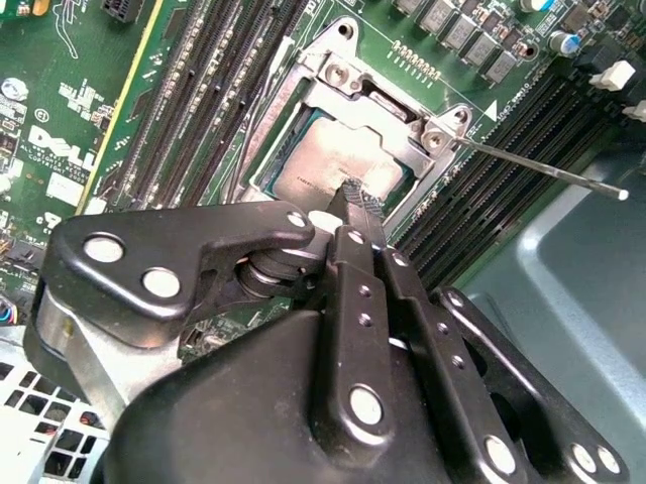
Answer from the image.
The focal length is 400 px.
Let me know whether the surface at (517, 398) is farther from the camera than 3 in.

yep

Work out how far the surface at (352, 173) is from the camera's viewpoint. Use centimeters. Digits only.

16.2

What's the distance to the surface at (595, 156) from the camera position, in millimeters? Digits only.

171

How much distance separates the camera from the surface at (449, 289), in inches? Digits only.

4.9

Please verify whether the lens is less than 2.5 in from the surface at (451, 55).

nope

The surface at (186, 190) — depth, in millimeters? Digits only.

170

